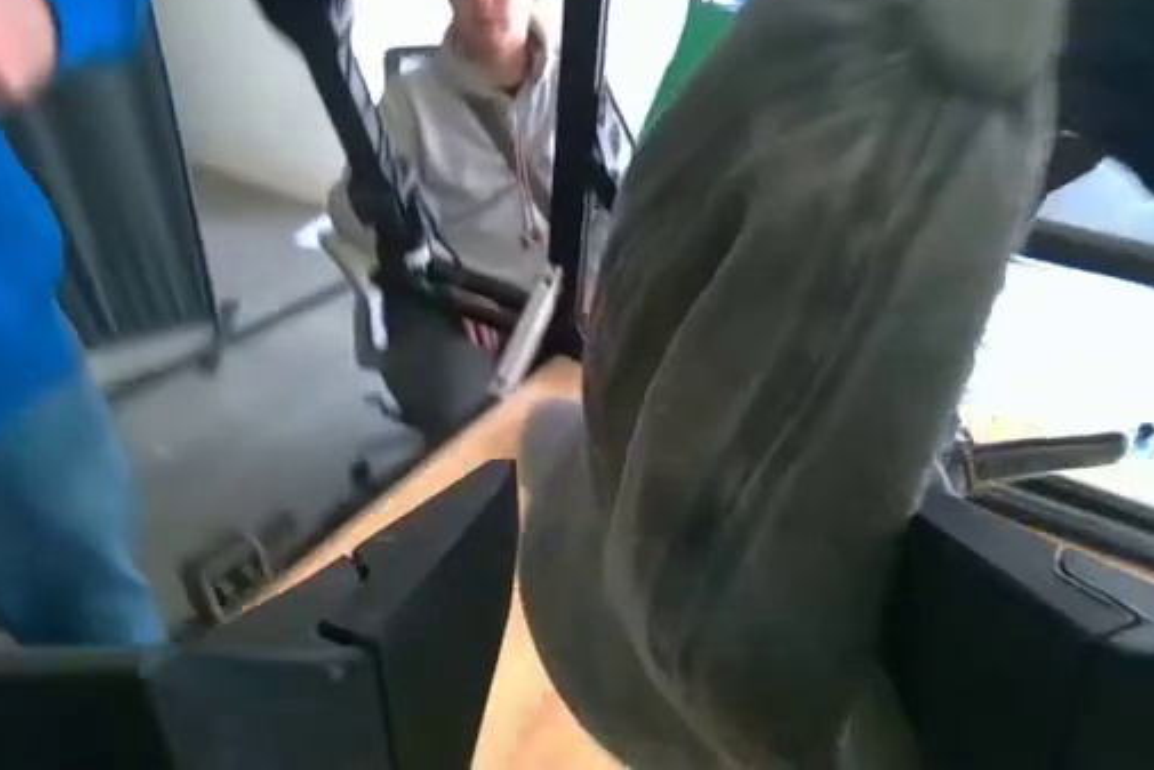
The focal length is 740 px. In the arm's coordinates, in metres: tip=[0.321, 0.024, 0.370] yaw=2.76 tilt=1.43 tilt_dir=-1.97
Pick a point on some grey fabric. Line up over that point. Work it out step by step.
Grey fabric: pixel (832, 183)
Where the gripper would land: (687, 483)
Offset right in the picture: about 0.009 m
Offset up in the picture: about -0.005 m (measured parallel to the ground, though from here the point appears above the landing spot)
Picture right, in the arm's axes = (cos(yaw), sin(yaw)) = (cos(2.76), sin(2.76)) = (-0.928, 0.372)
Picture up, in the arm's axes = (-sin(yaw), cos(yaw)) = (-0.372, -0.928)
Move = offset right * picture right + offset up * picture up = 0.009 * (-0.928, 0.372) + (-0.005) * (-0.372, -0.928) = (-0.006, 0.008) m
Goal = tip + move = (0.321, 0.024) + (-0.006, 0.008) = (0.315, 0.032) m
Distance to move = sqrt((-0.006)^2 + 0.008^2) = 0.010 m
Already lined up (within 0.02 m)? 0.010 < 0.02, so yes
